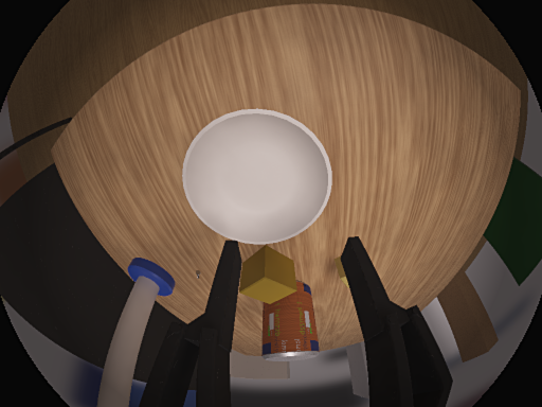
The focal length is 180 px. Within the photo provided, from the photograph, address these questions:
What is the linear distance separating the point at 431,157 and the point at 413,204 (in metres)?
0.061

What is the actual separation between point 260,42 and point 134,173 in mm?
167

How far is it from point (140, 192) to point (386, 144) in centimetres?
25.2

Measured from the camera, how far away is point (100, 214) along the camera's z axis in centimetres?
17.6

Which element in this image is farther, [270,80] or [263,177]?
[263,177]

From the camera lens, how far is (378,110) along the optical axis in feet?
0.378

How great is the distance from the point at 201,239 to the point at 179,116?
134 mm

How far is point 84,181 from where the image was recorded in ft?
0.478

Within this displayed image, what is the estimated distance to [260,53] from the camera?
0.313 feet

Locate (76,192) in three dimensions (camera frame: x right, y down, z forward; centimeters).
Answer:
(-29.8, -1.7, 15.4)

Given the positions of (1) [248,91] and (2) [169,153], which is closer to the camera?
(1) [248,91]

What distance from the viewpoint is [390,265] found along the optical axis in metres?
0.233

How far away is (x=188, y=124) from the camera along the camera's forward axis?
0.124 metres

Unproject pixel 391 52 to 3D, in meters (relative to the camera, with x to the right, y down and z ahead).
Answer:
(0.099, -0.124, 0.084)

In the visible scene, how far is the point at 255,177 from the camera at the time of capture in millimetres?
147

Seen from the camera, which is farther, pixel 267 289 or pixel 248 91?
pixel 267 289

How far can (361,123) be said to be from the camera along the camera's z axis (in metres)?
0.123
